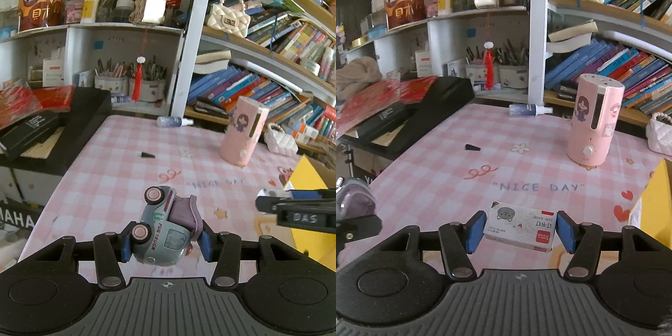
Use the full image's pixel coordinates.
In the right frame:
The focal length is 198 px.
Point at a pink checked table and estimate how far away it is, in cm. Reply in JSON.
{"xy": [426, 162], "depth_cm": 37.2}
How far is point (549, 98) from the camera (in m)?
0.536
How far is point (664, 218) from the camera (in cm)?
14.4
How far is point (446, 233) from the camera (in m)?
0.082
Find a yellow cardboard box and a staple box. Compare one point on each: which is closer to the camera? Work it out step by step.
Yellow cardboard box: pixel (656, 204), depth ≈ 17.7 cm
Staple box: pixel (520, 229), depth ≈ 12.6 cm
Comparison: 12.6 < 17.7
Answer: staple box
